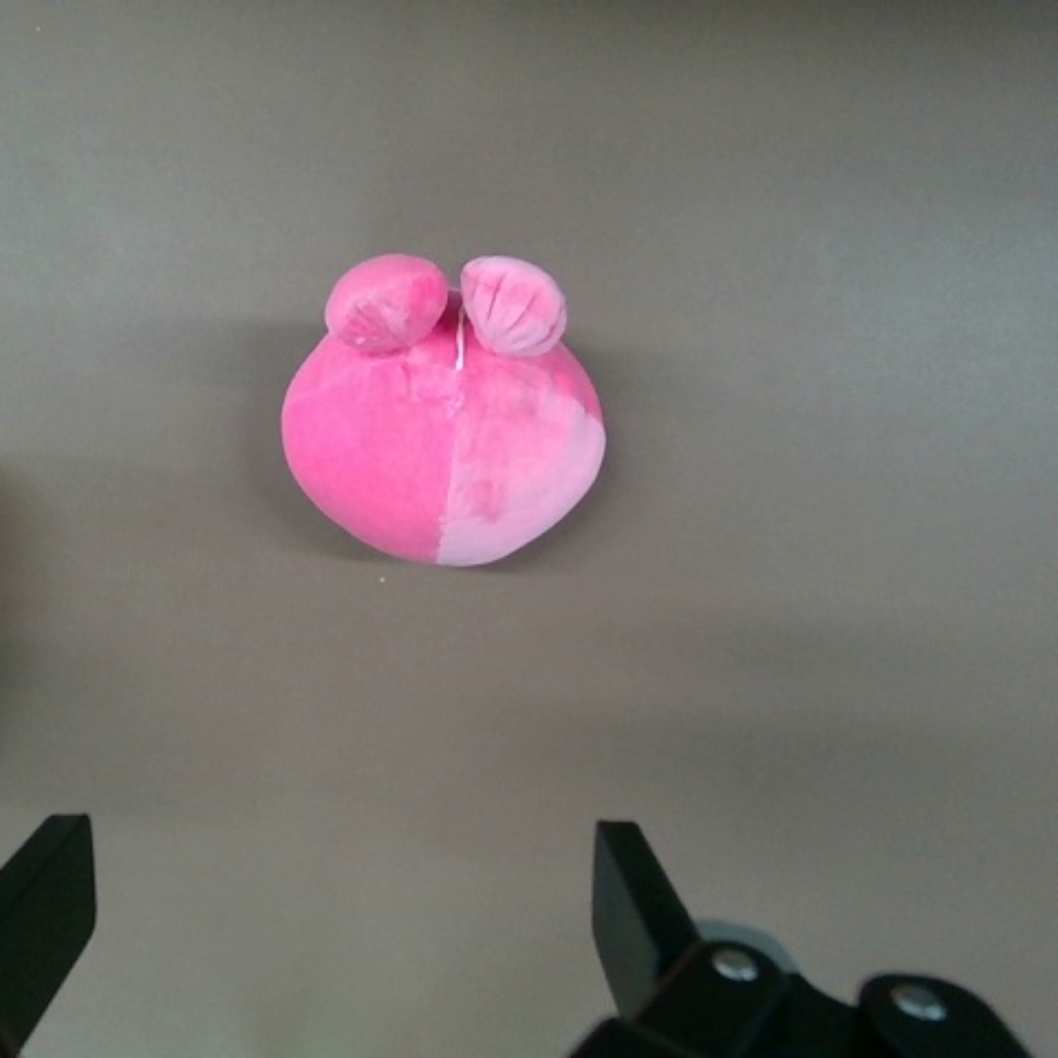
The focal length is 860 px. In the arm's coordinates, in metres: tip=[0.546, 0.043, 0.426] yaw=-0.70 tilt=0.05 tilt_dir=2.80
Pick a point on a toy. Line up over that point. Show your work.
Toy: pixel (439, 419)
Where the gripper would land: (413, 558)
Gap right in the image ~ 0.016 m
Gap up in the image ~ 0.079 m
Image right, in the arm's axes = (cos(yaw), sin(yaw)) = (cos(-0.70), sin(-0.70)) = (0.765, -0.644)
Image up, in the arm's axes = (-sin(yaw), cos(yaw)) = (0.644, 0.765)
Move = gap right * image right + gap up * image up = 0.016 * (0.765, -0.644) + 0.079 * (0.644, 0.765) = (0.063, 0.050) m
Target = tip + move = (0.546, 0.043) + (0.063, 0.050) = (0.609, 0.093) m
Distance to move = sqrt(0.063**2 + 0.050**2) = 0.080 m
Lined up to begin with (within 0.02 m)? 0.080 >= 0.02, so no
